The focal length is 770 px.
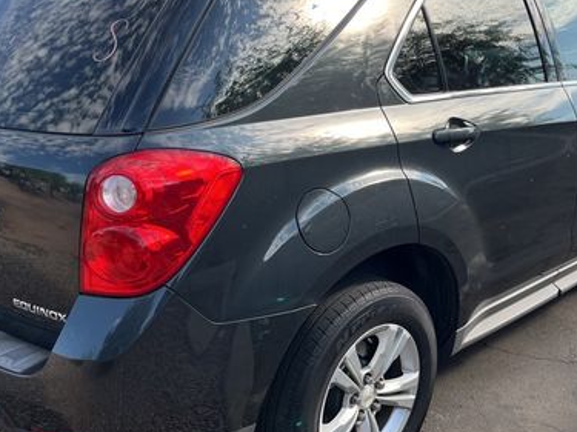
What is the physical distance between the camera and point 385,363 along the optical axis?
2.52 meters

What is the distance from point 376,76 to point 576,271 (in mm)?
1630

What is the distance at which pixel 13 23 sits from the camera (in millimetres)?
2424

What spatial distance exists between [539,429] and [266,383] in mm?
1359

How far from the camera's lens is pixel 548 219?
311 cm

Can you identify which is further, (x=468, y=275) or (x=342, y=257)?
(x=468, y=275)

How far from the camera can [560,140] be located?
3.09 metres

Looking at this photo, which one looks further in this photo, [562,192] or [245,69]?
[562,192]

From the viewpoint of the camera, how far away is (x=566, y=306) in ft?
13.3

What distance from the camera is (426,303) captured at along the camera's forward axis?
2798mm

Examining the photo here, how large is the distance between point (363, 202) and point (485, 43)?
40.9 inches

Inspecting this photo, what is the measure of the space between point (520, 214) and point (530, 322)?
113cm

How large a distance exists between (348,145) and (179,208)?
583 mm

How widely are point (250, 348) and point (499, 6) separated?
177cm

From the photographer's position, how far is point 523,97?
2.97 m

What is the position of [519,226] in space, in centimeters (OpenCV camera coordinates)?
(89, 4, 294)

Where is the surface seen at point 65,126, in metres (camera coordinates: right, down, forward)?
(-0.60, -0.24, 2.09)

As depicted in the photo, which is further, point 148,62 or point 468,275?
point 468,275

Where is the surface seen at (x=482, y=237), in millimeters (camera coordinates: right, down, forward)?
(696, 77, 2755)

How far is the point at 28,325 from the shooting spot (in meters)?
2.18

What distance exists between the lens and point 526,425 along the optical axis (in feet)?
9.87
